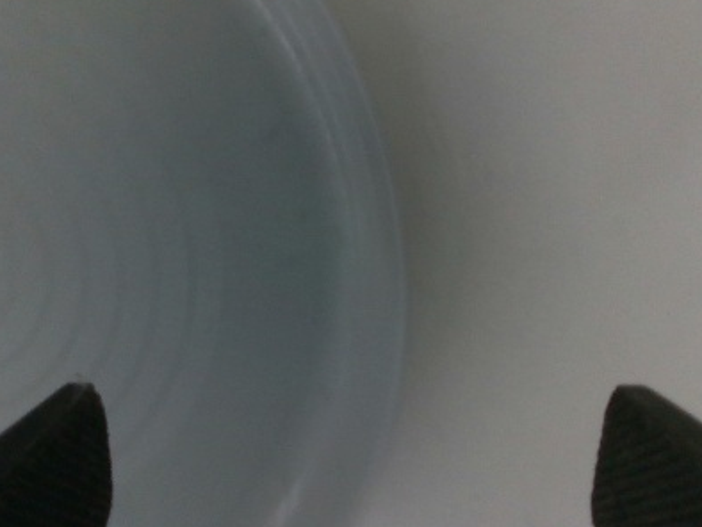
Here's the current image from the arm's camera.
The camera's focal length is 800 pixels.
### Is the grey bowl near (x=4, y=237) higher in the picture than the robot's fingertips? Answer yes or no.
Yes

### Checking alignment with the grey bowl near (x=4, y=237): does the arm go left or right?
Left

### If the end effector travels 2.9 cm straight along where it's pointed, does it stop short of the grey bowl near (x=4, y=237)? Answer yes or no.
Yes

